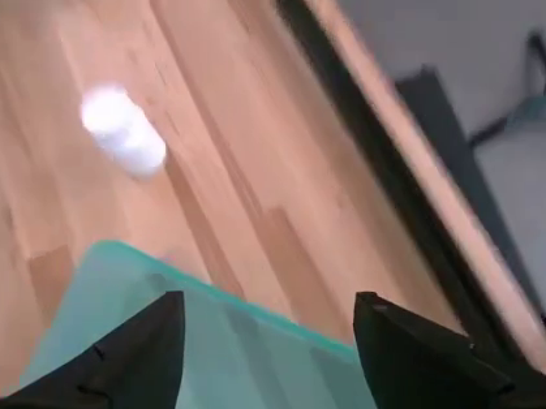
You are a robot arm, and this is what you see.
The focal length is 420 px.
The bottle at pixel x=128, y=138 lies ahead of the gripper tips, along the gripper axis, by 7.6 in.
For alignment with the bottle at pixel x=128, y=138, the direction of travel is left.
